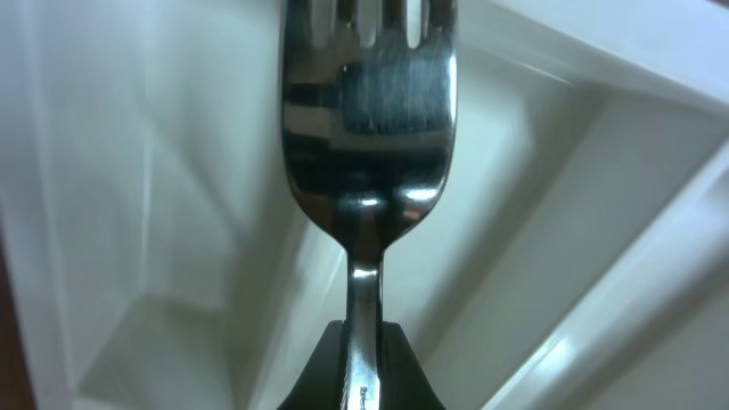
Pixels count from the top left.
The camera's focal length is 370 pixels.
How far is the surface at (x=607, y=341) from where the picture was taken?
About 0.205 m

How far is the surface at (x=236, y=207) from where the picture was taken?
About 0.186 m

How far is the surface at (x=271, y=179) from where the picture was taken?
About 0.176 m

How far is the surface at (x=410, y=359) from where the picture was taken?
About 0.071 m

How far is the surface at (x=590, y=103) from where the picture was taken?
About 0.145 m

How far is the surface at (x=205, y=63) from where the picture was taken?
About 0.155 m

